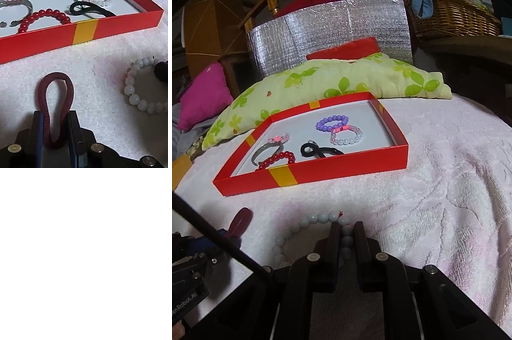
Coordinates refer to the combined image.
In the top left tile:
The shallow red box near (58, 45) — depth? Roughly is fine. Spell it out. -> One hundred sixty-nine millimetres.
Tell me the distance from the viewpoint to the spot at pixel (92, 43). Roughly is fine. Spell it out. -> One hundred eighty-six millimetres.
Looking at this photo, what's the depth of the spot at pixel (76, 53)? Roughly is fine. Spell it out. -> One hundred seventy-four millimetres.
Tell me the distance between the spot at pixel (135, 0) and the shallow red box near (58, 45). Roughly is fine. Spell it out. -> One hundred seventy-seven millimetres.
